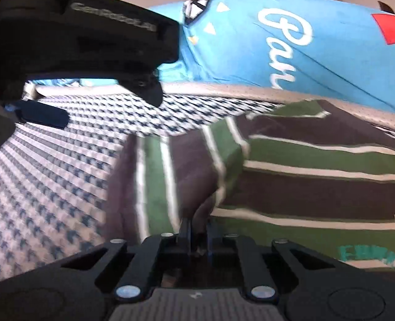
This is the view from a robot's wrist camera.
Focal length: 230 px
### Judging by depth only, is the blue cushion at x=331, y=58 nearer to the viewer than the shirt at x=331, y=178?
nope

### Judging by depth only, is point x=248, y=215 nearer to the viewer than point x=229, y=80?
yep

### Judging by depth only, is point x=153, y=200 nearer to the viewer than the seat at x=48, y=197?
yep

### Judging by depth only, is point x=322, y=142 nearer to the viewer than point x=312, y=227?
nope

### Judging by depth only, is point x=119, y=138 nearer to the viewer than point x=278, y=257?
nope

